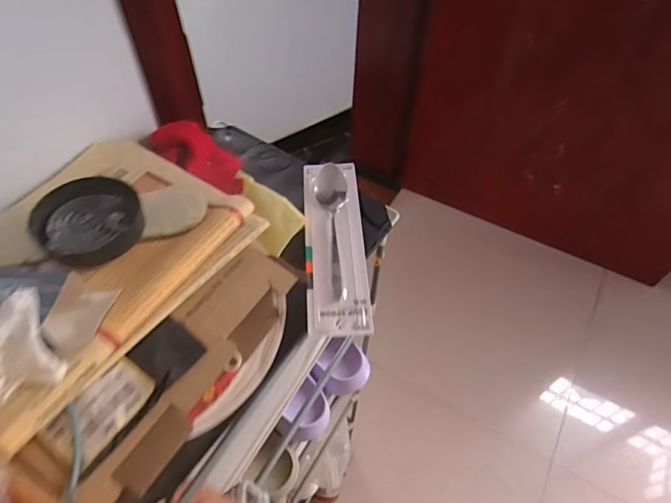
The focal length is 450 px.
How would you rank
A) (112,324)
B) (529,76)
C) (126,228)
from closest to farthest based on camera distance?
(112,324) → (126,228) → (529,76)

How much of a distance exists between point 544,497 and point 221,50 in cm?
208.8

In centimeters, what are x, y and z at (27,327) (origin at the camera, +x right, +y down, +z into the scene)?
(-22.5, 5.5, 32.7)

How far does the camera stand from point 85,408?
1.110ft

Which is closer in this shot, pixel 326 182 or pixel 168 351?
pixel 168 351

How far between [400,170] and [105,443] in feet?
5.436

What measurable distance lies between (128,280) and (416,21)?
131.3 cm

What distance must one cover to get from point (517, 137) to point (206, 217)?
5.489 feet

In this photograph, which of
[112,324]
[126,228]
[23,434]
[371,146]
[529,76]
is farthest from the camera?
[371,146]

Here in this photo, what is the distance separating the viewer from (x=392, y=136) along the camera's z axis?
5.912 feet

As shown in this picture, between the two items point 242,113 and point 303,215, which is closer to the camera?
point 303,215

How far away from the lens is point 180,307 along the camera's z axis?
1.280 feet

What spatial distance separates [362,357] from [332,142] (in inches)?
62.18

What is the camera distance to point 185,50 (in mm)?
559

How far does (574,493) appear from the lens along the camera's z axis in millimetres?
1165

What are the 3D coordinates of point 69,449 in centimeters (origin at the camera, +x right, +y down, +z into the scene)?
(-19.4, 14.5, 32.7)

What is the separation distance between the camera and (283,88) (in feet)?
6.694

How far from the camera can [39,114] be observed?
0.515m

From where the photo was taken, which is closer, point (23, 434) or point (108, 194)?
point (23, 434)

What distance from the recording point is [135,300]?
0.372 meters

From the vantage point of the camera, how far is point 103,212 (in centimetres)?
42.6

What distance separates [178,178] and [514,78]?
1.482 meters

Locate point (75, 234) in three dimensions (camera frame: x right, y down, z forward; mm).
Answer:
(-237, -16, 409)
